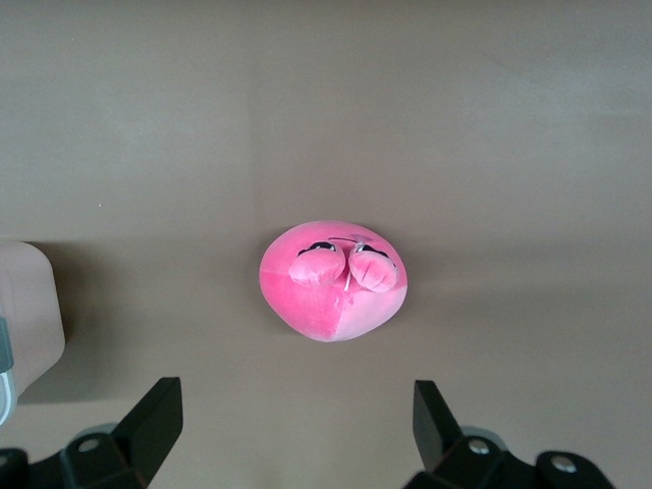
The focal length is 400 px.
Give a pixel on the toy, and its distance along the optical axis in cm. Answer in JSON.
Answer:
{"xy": [333, 280], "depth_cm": 42.0}

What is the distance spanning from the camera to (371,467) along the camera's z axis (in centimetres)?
63.5

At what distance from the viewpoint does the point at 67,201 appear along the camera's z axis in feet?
1.838

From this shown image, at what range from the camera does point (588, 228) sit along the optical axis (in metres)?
0.562

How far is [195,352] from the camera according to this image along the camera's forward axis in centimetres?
60.2

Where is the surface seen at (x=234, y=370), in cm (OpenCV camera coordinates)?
(-14.4, 19.2, 60.6)

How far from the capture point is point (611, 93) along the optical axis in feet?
1.731

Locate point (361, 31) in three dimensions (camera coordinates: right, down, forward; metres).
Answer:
(0.043, -0.284, 0.517)

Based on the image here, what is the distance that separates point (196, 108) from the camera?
536mm

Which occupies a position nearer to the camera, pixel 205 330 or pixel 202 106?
pixel 202 106

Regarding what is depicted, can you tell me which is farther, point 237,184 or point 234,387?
point 234,387

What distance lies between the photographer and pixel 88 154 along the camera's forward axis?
0.548 meters

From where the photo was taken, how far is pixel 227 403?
24.29 inches

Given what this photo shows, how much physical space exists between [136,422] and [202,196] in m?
0.472

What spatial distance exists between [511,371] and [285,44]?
577 millimetres

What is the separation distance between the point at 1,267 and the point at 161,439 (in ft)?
1.592

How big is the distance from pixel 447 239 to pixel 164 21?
1.593ft

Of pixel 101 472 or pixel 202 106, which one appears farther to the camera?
pixel 202 106
